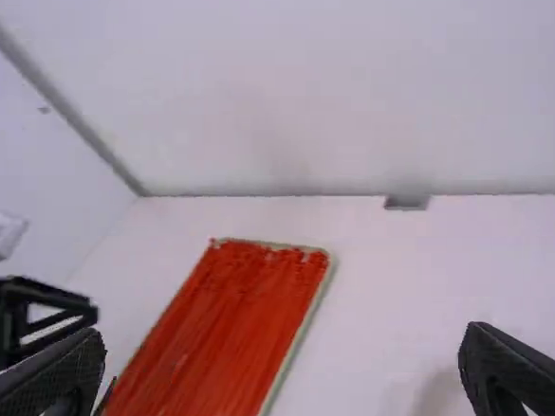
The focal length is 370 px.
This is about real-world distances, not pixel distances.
Q1. Please compute the straight-line distance between the spot at pixel 198,266 and the spot at pixel 528,222.
A1. 503 mm

Q2. Which is nearer to the camera, would you say: the spot at pixel 198,266 or the spot at pixel 528,222?
A2. The spot at pixel 528,222

Q3. Please estimate how far the spot at pixel 22,63 lies from the spot at pixel 18,61.
A3. 7 mm

